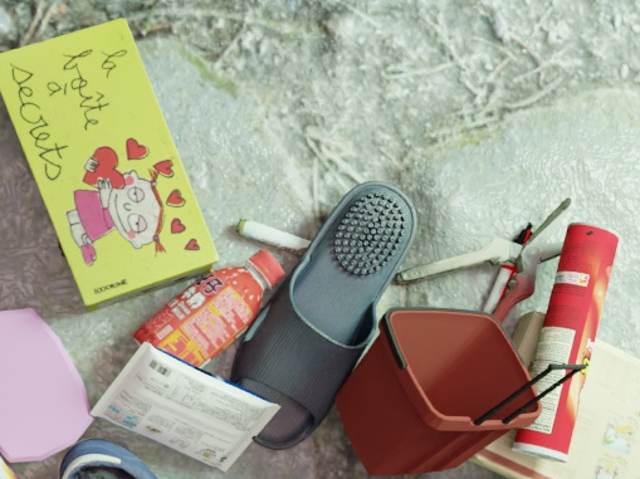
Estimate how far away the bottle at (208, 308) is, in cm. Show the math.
Edge pixels: (160, 350), (273, 255)
True size across the view ≈ 13.0 cm
Apparent size = √((273 - 160)² + (350 - 255)²) = 148 px
Focal length ≈ 1150 px
Distance from the camera = focal length · true size / apparent size = 1150 · 13.0 / 148 = 101.0 cm
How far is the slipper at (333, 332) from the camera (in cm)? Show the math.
Edge pixels: (403, 193), (255, 442)
True size across the view ≈ 25.7 cm
Apparent size = √((403 - 255)² + (442 - 193)²) = 290 px
Distance from the camera = focal length · true size / apparent size = 1150 · 25.7 / 290 = 101.9 cm
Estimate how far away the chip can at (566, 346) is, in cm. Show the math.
Edge pixels: (594, 225), (537, 456)
True size across the view ≈ 21.6 cm
Apparent size = √((594 - 537)² + (456 - 225)²) = 238 px
Distance from the camera = focal length · true size / apparent size = 1150 · 21.6 / 238 = 104.4 cm
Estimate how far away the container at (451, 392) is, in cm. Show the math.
Edge pixels: (335, 401), (541, 401)
True size across the view ≈ 17.5 cm
Apparent size = 541 - 335 = 206 px
Distance from the camera = focal length · true size / apparent size = 1150 · 17.5 / 206 = 97.7 cm
